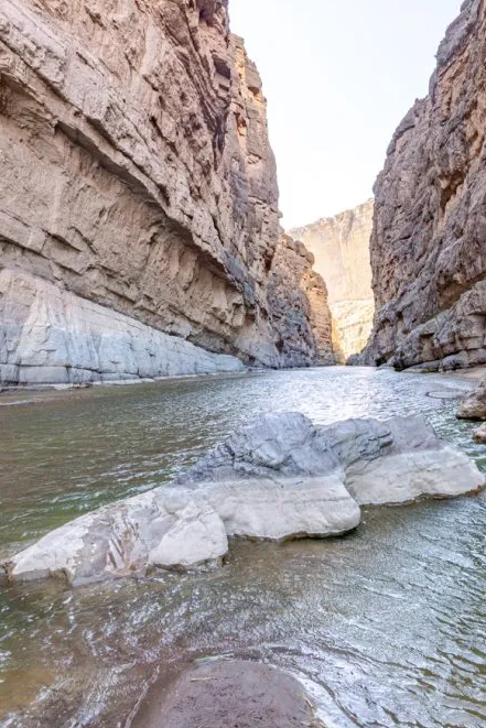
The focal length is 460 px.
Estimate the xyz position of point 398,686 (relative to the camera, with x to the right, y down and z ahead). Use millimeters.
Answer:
(618, 1261, 1821)

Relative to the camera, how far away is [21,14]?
41.9ft

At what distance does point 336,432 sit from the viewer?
4.12 metres

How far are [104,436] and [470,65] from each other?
2830 centimetres

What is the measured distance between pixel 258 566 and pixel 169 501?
79 cm

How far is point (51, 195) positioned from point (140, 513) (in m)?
14.3

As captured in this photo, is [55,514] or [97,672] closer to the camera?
[97,672]

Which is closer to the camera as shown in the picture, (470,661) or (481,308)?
(470,661)

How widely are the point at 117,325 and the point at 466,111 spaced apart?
2123 centimetres

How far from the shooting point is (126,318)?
1790 cm

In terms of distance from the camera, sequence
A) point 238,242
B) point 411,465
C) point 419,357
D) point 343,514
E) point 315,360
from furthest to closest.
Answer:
point 315,360 → point 238,242 → point 419,357 → point 411,465 → point 343,514

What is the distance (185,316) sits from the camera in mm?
23784

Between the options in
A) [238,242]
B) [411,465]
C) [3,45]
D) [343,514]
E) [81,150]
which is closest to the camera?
[343,514]

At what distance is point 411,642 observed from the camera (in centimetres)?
210

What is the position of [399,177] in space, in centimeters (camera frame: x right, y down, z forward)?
(1461, -1741, 4037)

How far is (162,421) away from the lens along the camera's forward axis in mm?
8431

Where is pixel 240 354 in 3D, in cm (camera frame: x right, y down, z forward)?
(-3, -81, 3191)

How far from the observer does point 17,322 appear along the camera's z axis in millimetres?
12682

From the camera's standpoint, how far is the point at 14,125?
1353 cm

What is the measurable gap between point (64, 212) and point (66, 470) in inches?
489

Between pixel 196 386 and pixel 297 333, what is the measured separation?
33720mm

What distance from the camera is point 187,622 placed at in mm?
2359

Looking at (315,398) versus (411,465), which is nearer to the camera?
(411,465)
